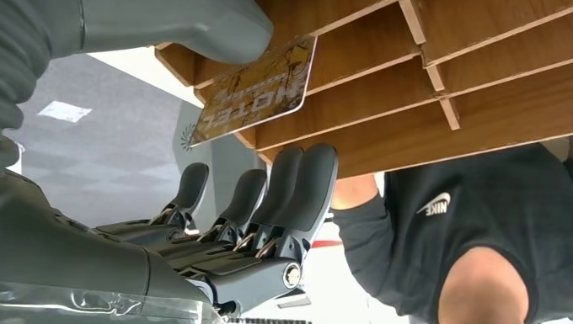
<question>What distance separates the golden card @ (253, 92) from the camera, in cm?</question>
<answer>14.6</answer>
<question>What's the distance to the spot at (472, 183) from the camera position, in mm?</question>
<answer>710</answer>
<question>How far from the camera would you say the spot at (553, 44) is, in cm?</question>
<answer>15.2</answer>
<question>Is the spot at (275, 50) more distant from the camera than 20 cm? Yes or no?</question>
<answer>no</answer>
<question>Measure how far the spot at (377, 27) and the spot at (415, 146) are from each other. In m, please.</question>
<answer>0.063</answer>
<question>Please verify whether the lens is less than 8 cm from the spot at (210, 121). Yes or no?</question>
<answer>no</answer>
